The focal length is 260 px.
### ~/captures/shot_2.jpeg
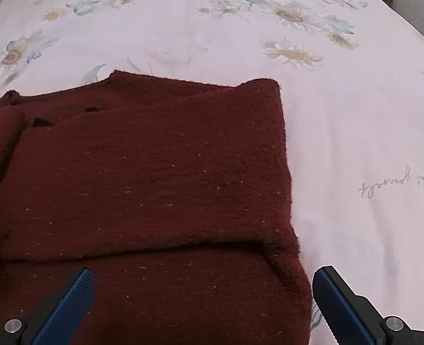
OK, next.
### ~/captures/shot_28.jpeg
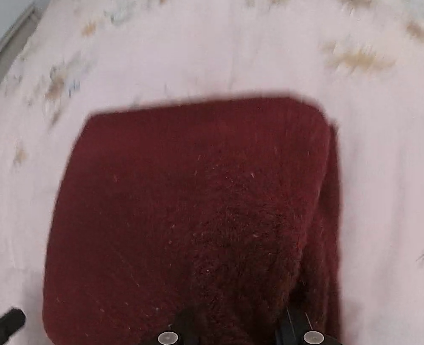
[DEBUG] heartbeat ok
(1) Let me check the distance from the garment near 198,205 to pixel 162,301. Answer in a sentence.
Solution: They're about 6.1 cm apart.
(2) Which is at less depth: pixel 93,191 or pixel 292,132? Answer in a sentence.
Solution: Pixel 292,132 is closest.
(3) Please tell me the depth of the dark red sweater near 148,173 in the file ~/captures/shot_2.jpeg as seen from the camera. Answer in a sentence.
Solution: The dark red sweater near 148,173 in the file ~/captures/shot_2.jpeg sits about 21.2 cm away.
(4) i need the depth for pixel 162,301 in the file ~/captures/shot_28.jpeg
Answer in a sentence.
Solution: It's 14.0 cm away.
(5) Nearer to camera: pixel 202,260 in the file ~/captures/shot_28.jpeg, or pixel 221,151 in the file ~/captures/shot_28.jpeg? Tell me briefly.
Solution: Should be pixel 202,260 in the file ~/captures/shot_28.jpeg.
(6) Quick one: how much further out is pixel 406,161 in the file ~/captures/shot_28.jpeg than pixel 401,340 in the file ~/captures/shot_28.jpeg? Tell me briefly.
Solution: Around 5.3 cm, I think.
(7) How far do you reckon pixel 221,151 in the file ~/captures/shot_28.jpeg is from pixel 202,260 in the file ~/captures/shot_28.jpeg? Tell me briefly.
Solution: Roughly 6.7 cm.
